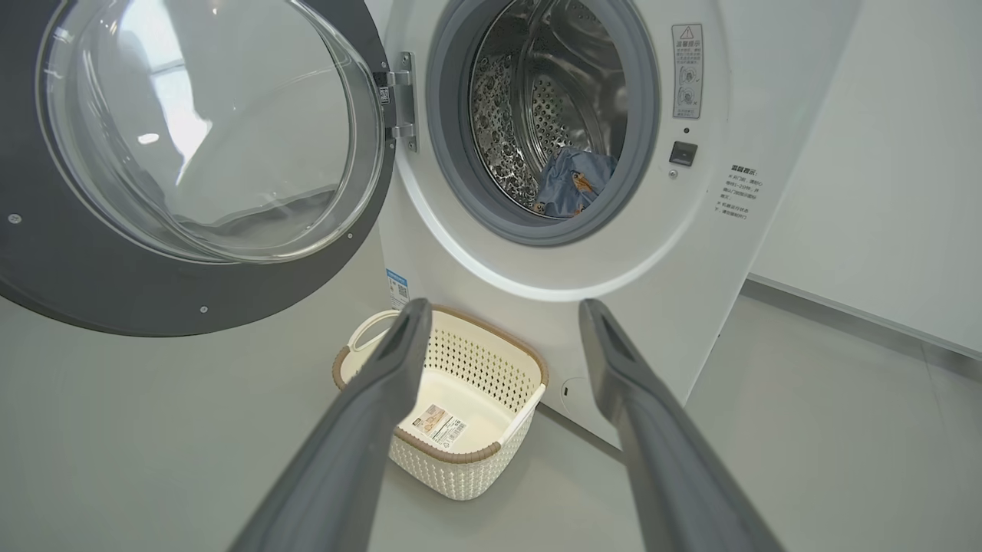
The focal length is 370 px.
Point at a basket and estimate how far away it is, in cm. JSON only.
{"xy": [458, 438], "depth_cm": 61.5}
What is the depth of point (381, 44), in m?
0.497
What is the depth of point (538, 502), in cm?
54.8
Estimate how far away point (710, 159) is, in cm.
35.8
